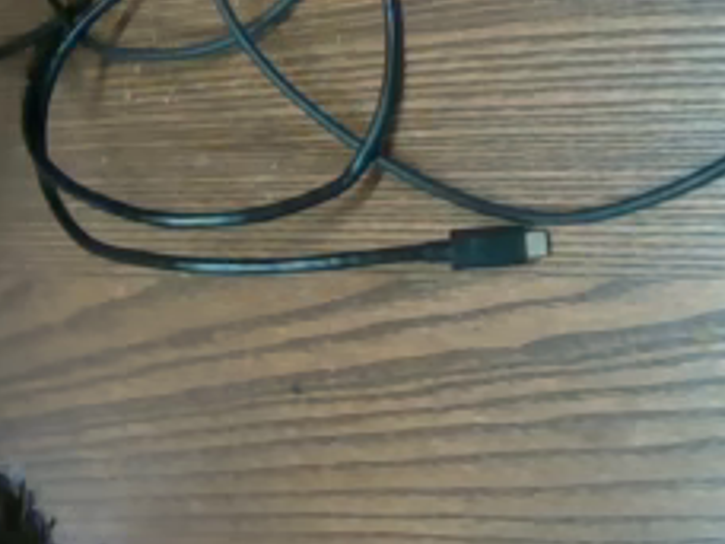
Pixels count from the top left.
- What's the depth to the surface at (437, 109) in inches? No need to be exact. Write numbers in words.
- thirteen inches
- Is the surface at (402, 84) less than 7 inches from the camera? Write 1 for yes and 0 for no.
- 0
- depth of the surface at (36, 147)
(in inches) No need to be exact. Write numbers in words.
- seventeen inches
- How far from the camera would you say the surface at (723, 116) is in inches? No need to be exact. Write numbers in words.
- eleven inches
